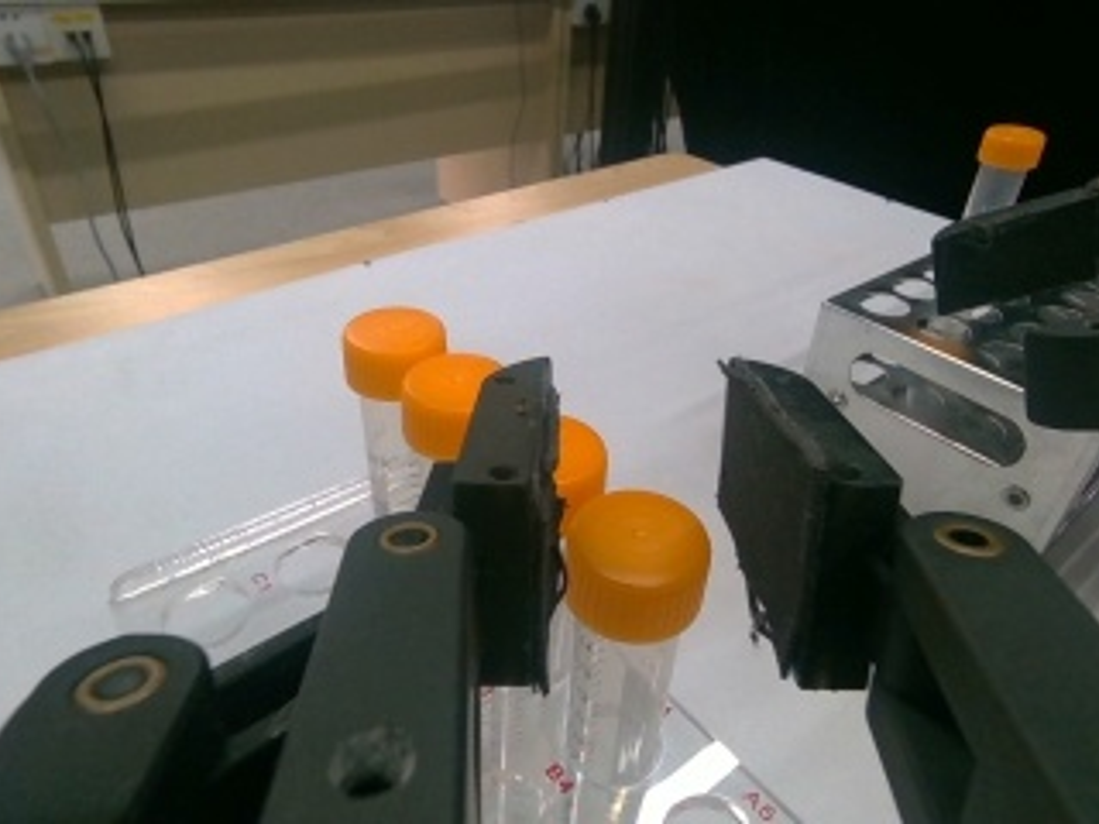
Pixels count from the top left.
(1) Width across the orange cap at (637, 557), please. I need it in cm.
Solution: 2.0 cm.
